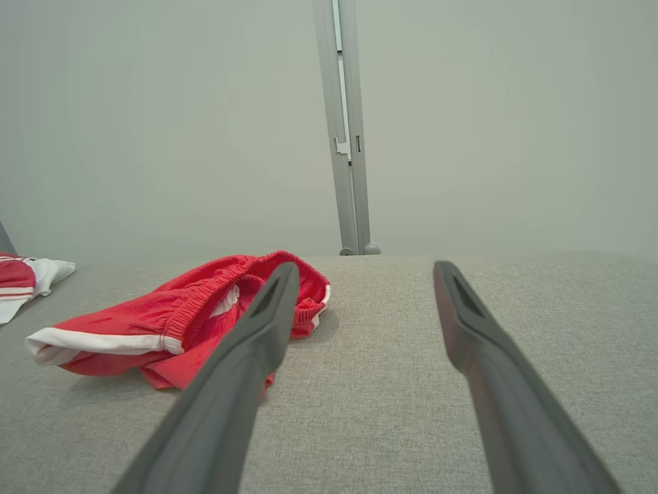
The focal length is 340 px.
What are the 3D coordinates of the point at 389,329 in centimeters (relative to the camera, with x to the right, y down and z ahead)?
(5.9, 8.0, 32.5)

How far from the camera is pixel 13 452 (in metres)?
0.252

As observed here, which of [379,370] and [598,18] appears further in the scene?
[598,18]

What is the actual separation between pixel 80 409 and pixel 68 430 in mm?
20

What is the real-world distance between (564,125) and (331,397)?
642mm

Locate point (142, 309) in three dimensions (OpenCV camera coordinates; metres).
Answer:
(-0.160, 0.054, 0.301)

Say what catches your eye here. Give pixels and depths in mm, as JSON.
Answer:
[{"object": "garment", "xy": [175, 322], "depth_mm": 281}]

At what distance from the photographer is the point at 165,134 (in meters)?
0.742

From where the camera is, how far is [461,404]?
0.242m

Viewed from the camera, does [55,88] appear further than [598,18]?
Yes

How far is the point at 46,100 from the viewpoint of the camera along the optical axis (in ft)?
2.493

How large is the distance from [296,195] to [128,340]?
503mm

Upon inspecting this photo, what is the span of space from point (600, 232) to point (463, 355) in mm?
760

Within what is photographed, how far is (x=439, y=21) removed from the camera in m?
0.582

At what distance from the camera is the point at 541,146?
60.8cm

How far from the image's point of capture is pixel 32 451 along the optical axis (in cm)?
25.2

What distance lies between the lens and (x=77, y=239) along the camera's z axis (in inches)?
34.68

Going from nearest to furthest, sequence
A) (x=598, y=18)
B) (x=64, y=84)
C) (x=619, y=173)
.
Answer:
(x=598, y=18) < (x=619, y=173) < (x=64, y=84)
